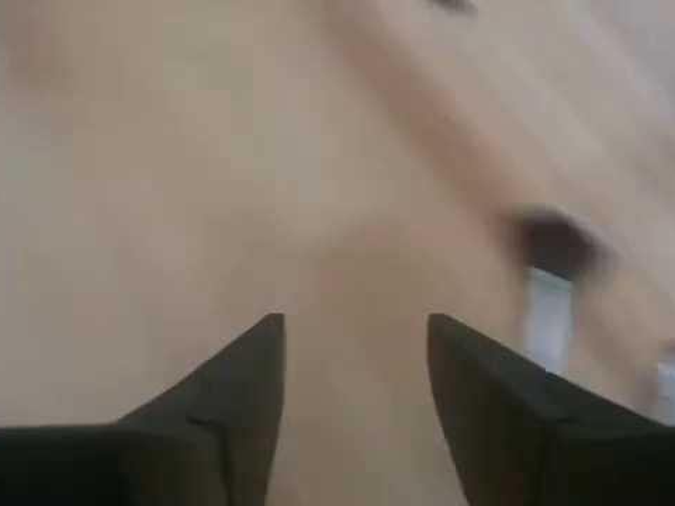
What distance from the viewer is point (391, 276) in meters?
0.18

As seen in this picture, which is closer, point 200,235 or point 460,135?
point 200,235

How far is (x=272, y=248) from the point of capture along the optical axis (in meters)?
0.17

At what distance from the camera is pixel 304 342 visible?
162 mm

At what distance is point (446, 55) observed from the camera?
224mm

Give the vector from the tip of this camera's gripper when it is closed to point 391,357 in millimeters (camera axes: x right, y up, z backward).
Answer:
(14, -19, -57)

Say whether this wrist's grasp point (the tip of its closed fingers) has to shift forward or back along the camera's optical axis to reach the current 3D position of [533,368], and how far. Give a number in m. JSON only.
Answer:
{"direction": "back", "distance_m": 0.031}

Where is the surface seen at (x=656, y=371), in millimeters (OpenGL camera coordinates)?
(125, -47, -184)

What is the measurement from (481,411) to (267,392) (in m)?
0.04

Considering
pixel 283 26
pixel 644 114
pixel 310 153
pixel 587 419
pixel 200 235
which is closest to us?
pixel 587 419

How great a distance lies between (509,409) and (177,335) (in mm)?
117

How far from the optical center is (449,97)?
0.21 meters

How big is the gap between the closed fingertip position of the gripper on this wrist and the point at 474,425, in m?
0.04

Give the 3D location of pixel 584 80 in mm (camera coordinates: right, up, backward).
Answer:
(124, 87, -235)

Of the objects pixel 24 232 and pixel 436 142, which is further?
pixel 436 142

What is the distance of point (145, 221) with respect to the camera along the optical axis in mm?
167

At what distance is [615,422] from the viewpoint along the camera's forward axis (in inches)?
2.44

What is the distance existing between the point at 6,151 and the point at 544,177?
22.3 cm

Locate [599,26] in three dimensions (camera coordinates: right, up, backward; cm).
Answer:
(14.2, 12.3, -25.2)

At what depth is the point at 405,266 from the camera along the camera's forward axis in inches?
7.09

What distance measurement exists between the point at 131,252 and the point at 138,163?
0.04 meters

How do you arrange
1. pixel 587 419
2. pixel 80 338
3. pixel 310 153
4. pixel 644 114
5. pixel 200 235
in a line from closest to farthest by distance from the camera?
pixel 587 419, pixel 80 338, pixel 200 235, pixel 310 153, pixel 644 114

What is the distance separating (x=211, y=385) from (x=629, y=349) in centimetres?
18.0

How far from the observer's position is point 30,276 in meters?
0.15

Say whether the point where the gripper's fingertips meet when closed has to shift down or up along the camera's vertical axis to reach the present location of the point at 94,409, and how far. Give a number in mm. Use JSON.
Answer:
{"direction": "down", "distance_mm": 31}

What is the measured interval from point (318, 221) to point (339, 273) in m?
0.02

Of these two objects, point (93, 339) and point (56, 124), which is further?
point (56, 124)
